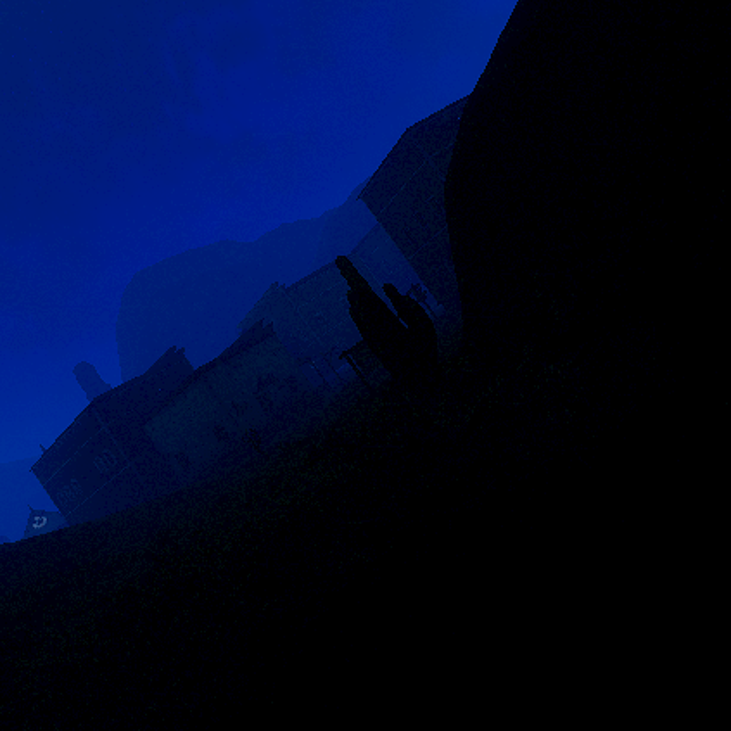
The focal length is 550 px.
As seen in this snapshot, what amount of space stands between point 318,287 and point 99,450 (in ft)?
96.7

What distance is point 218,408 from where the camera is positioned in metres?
41.1

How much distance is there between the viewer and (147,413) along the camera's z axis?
48859 mm

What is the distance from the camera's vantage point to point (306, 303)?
61496mm

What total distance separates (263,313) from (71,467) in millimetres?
27302

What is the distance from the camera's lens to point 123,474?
152ft

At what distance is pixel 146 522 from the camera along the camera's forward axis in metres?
28.3

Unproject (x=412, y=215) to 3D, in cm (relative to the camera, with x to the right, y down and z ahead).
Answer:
(317, -1061, 3934)

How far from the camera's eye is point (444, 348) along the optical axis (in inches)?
853

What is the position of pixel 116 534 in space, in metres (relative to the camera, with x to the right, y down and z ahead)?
(-13.06, 8.90, 27.84)

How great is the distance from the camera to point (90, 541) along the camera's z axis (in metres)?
27.7

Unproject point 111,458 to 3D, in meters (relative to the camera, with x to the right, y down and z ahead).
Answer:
(-22.49, 8.26, 46.73)

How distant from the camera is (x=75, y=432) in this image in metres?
47.7

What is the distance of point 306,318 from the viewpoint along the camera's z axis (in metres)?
60.9

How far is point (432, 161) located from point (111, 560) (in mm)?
28965
